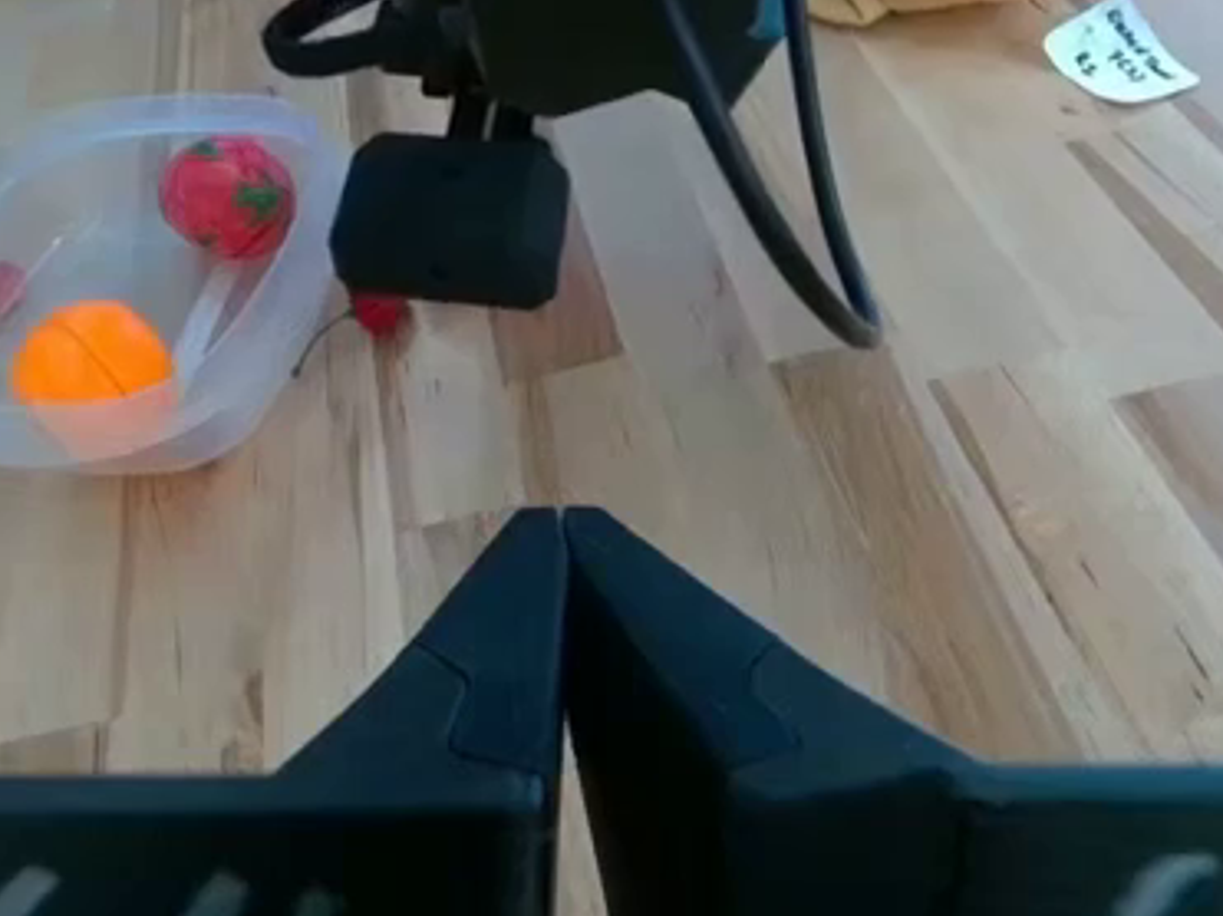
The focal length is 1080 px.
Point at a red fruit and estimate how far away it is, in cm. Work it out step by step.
Location: (225, 196)
Edge pixels: (204, 244), (254, 144)
Span in pixels = √((254 - 204)² + (244 - 144)²) = 112 px
True span ≈ 4.5 cm
Depth = focal length × true span / span in pixels = 1080 × 4.5 / 112 = 43.4 cm
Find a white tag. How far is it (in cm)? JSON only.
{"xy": [1102, 51], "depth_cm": 42.6}
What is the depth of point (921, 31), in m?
0.459
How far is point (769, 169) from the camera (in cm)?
42.1
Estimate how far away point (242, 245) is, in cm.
43.2
